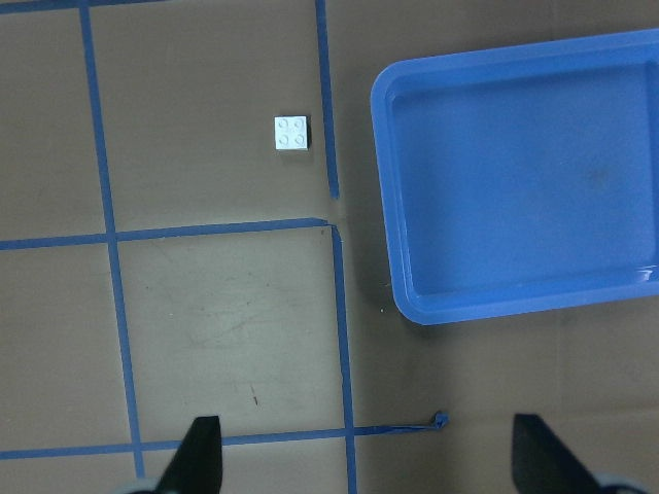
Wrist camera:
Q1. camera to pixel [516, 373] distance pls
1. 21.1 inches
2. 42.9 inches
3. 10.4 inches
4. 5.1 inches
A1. 1.

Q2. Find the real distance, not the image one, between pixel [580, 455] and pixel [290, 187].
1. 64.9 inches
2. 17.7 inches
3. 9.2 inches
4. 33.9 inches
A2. 2.

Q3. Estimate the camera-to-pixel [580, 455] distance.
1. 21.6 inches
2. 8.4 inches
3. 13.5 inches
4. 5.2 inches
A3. 1.

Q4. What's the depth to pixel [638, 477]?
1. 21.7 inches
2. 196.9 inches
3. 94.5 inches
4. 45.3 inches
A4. 1.

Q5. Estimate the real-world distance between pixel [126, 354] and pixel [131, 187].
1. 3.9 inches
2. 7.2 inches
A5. 2.

